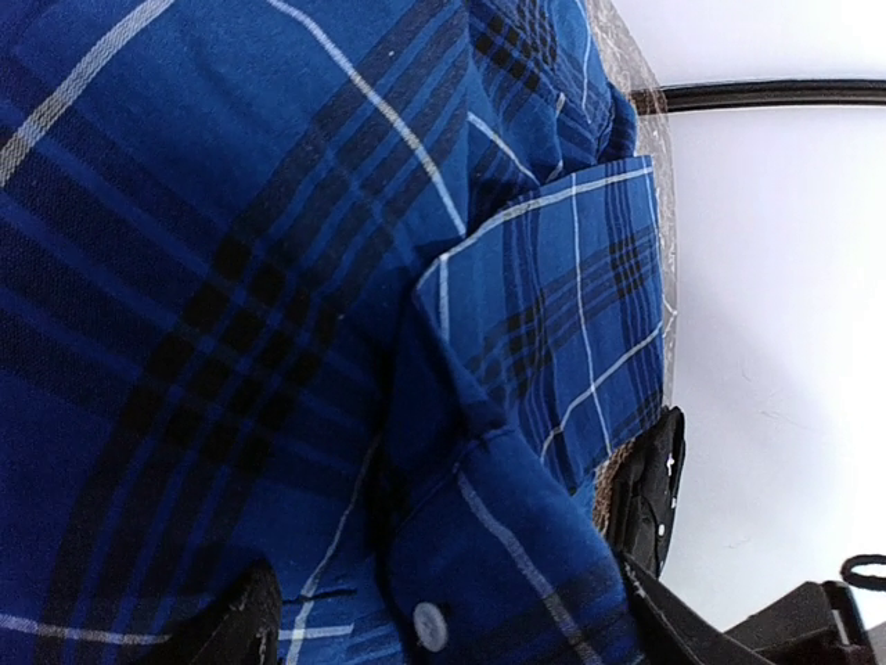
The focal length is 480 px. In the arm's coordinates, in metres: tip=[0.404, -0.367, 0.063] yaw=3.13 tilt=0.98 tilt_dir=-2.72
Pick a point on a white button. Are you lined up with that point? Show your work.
White button: at (429, 622)
Going straight down, the gripper lands at: (442, 585)
Gap right in the image ≈ -0.007 m
Gap up in the image ≈ -0.006 m
Image right, in the arm's axes = (cos(yaw), sin(yaw)) = (cos(3.13), sin(3.13)) = (-1.000, 0.012)
Image up, in the arm's axes = (-sin(yaw), cos(yaw)) = (-0.012, -1.000)
Move = gap right * image right + gap up * image up = -0.007 * (-1.000, 0.012) + (-0.006) * (-0.012, -1.000) = (0.007, 0.006) m
New position = tip + move = (0.404, -0.367) + (0.007, 0.006) = (0.411, -0.361) m
Distance to move = sqrt(0.007^2 + 0.006^2) = 0.009 m
Lined up (within 0.02 m)? 0.009 < 0.02, so yes
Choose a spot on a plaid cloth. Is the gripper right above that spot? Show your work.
Plaid cloth: at (330, 284)
Going straight down, the gripper lands at: (442, 585)
Gap right in the image ≈ -0.009 m
Gap up in the image ≈ 0.064 m
Image right, in the arm's axes = (cos(yaw), sin(yaw)) = (cos(3.13), sin(3.13)) = (-1.000, 0.012)
Image up, in the arm's axes = (-sin(yaw), cos(yaw)) = (-0.012, -1.000)
Move = gap right * image right + gap up * image up = -0.009 * (-1.000, 0.012) + 0.064 * (-0.012, -1.000) = (0.008, -0.064) m
New position = tip + move = (0.404, -0.367) + (0.008, -0.064) = (0.412, -0.431) m
Distance to move = sqrt(0.008^2 + (-0.064)^2) = 0.064 m
Lined up (within 0.02 m)? 0.064 >= 0.02, so no
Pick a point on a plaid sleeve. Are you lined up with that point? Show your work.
Plaid sleeve: at (530, 356)
Going straight down, the gripper lands at: (442, 585)
Gap right in the image ≈ 0.102 m
Gap up in the image ≈ 0.038 m
Image right, in the arm's axes = (cos(yaw), sin(yaw)) = (cos(3.13), sin(3.13)) = (-1.000, 0.012)
Image up, in the arm's axes = (-sin(yaw), cos(yaw)) = (-0.012, -1.000)
Move = gap right * image right + gap up * image up = 0.102 * (-1.000, 0.012) + 0.038 * (-0.012, -1.000) = (-0.102, -0.037) m
New position = tip + move = (0.404, -0.367) + (-0.102, -0.037) = (0.302, -0.404) m
Distance to move = sqrt((-0.102)^2 + (-0.037)^2) = 0.109 m
Lined up (within 0.02 m)? 0.109 >= 0.02, so no
